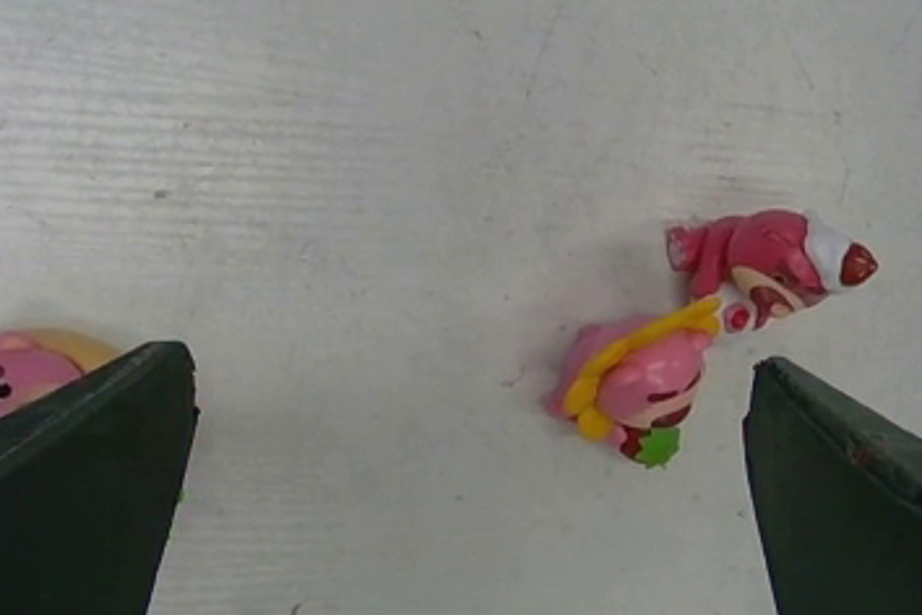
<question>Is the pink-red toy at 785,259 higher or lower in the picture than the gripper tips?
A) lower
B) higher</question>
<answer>B</answer>
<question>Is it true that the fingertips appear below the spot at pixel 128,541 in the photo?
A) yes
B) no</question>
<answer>B</answer>
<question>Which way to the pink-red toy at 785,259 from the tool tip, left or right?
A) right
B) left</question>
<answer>A</answer>
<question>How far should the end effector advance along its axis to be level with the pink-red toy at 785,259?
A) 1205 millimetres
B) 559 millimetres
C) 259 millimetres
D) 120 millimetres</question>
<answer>D</answer>
